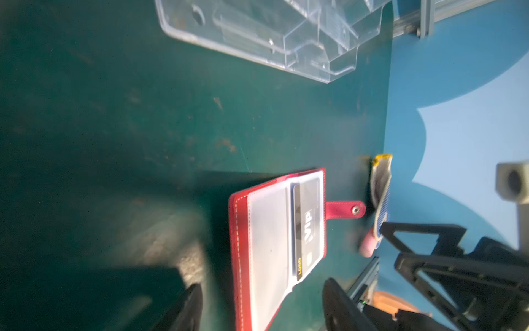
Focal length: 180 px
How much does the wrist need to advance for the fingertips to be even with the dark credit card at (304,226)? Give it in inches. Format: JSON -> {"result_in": 2.9}
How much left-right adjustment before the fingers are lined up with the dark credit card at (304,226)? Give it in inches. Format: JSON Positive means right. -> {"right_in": 1.6}
